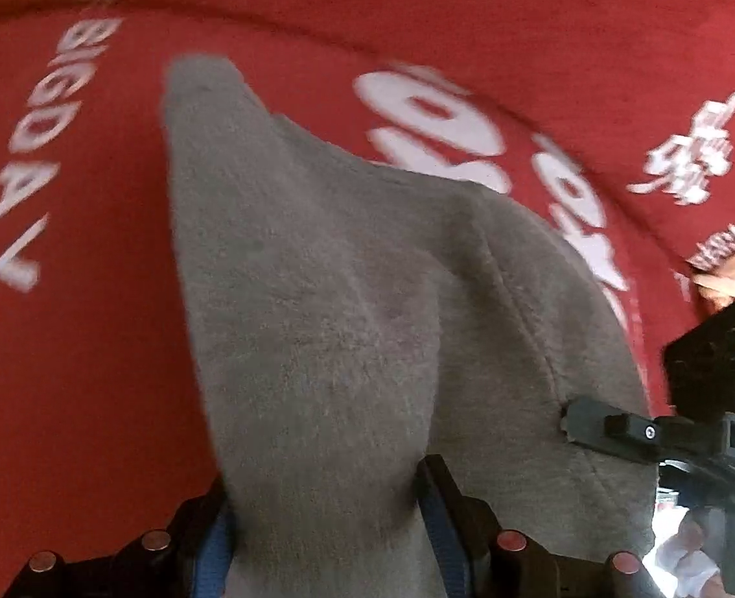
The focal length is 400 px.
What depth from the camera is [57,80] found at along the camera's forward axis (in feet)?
0.498

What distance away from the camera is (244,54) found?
0.218 m

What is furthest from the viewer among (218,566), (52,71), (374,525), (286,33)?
(286,33)

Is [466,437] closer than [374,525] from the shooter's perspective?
No

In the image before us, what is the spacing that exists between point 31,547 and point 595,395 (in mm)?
273

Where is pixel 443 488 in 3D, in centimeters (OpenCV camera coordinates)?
(2.1, 5.0, 9.8)

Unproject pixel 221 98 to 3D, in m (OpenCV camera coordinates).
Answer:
(-0.058, -0.085, 0.144)

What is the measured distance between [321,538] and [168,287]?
12.3 cm

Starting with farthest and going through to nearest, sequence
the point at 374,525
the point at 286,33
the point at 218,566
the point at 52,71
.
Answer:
the point at 286,33 → the point at 52,71 → the point at 374,525 → the point at 218,566

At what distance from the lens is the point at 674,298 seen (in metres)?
0.548

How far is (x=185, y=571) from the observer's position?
0.061m

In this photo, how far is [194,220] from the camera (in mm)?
126

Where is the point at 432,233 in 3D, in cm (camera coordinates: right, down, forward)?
(3.2, -3.2, 19.2)

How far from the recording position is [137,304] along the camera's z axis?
15.3cm

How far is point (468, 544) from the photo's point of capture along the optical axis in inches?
2.92

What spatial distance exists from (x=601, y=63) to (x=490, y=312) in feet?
0.801

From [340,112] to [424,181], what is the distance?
8.5 centimetres

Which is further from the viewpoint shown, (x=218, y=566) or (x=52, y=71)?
(x=52, y=71)

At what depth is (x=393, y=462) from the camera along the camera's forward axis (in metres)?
0.117

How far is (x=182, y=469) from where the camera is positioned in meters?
0.146

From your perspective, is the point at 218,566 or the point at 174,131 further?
the point at 174,131

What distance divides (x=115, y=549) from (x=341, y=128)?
0.259 m

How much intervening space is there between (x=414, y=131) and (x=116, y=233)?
207 mm
